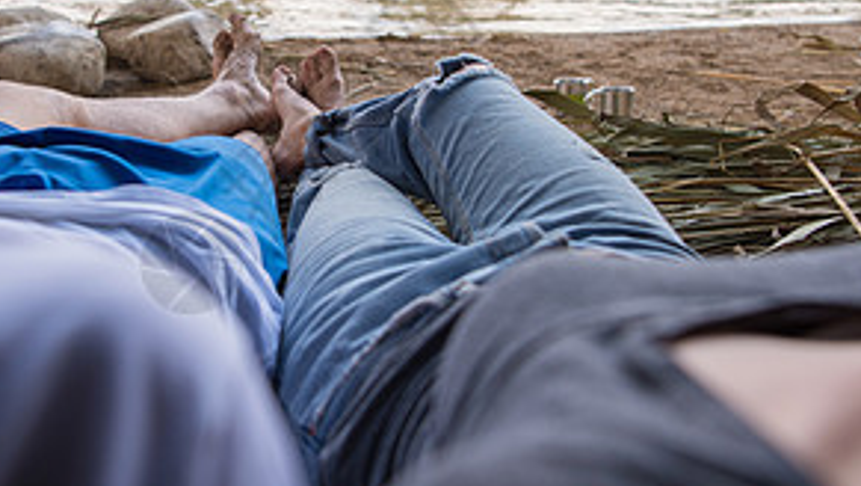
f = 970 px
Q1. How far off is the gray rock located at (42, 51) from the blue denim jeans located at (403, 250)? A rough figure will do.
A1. 1.5 m

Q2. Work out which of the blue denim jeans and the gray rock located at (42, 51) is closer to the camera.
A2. The blue denim jeans

